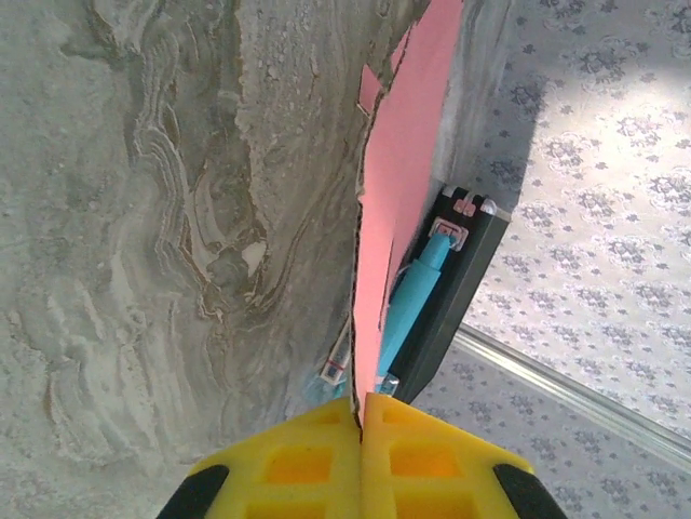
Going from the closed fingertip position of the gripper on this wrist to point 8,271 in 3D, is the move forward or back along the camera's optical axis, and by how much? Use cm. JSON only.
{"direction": "forward", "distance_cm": 3.6}

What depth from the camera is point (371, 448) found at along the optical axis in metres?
0.067

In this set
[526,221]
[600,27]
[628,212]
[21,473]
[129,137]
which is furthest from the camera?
[526,221]

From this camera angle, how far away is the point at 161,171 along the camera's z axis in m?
0.160

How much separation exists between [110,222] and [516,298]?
2.490ft

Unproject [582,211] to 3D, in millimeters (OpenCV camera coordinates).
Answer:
(328, -69, 596)

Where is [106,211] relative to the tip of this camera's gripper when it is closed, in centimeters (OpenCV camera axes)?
(-8.8, -5.2, 5.5)

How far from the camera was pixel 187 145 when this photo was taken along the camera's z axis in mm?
166

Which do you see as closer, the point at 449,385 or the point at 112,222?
the point at 112,222

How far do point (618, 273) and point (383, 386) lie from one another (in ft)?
1.320

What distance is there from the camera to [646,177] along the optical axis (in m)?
0.518

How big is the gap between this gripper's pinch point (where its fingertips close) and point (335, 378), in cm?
32.9

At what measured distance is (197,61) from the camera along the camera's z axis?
152mm

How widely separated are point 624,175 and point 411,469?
0.587 metres

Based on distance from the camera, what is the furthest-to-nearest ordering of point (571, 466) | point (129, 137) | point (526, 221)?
point (571, 466), point (526, 221), point (129, 137)

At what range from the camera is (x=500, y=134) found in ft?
1.931

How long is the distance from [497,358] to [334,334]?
625mm

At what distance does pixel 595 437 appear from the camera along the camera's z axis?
2.670ft

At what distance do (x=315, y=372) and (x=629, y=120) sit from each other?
1.489 ft

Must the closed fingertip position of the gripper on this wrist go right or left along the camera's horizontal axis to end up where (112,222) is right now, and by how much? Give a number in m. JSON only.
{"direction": "left", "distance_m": 0.087}

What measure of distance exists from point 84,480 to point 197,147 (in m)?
0.166

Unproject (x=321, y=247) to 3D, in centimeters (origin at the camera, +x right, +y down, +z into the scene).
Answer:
(-2.1, -0.9, 30.0)

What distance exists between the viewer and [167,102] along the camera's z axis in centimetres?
15.0

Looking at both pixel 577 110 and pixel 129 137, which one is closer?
pixel 129 137

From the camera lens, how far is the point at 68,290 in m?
0.149

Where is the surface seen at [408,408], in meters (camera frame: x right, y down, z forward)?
(0.011, 0.029, 0.082)
